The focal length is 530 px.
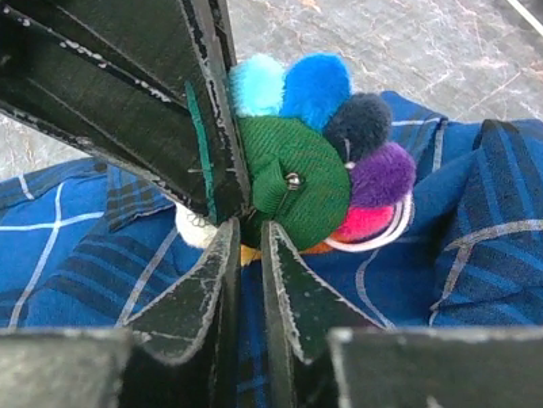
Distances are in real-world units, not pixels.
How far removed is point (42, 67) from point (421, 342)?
129 mm

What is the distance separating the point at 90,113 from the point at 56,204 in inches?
7.05

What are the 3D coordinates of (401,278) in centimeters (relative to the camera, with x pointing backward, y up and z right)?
(-21.0, -2.9, 5.1)

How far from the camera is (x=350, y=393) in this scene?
1.59 inches

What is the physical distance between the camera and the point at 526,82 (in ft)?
1.03

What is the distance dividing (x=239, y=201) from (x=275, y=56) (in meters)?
0.25

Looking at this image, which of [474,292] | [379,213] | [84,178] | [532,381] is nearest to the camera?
[532,381]

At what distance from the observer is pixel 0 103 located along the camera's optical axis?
12.7 cm

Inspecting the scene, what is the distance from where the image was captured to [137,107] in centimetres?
13.7

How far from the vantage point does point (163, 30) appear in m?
0.13

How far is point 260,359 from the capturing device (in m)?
0.20

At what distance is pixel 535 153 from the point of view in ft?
0.67

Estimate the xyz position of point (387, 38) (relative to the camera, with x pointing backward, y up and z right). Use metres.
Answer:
(-0.368, 0.117, 0.082)

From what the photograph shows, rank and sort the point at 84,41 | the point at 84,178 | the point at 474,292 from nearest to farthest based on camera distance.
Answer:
the point at 84,41 → the point at 474,292 → the point at 84,178

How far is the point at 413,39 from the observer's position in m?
0.36

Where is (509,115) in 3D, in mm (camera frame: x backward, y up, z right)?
(-297, 50, 134)

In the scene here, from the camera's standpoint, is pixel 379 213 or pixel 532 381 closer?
pixel 532 381

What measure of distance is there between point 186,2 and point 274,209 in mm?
59

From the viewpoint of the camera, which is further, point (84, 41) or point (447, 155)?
point (447, 155)

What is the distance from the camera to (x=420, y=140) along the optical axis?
10.09 inches

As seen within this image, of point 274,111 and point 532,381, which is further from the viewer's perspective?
point 274,111

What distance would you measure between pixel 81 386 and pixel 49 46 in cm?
11.5

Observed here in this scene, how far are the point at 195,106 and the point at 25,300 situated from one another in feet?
0.58
